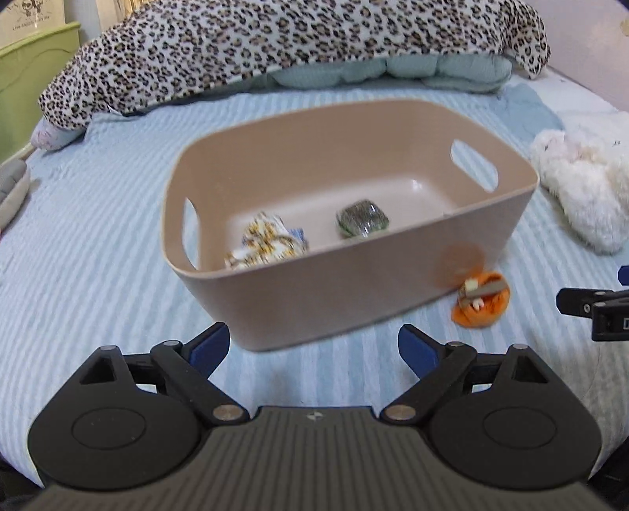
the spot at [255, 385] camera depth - 21.5 centimeters.
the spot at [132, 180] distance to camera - 42.9 centimeters.
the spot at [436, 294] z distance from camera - 24.2 centimeters.
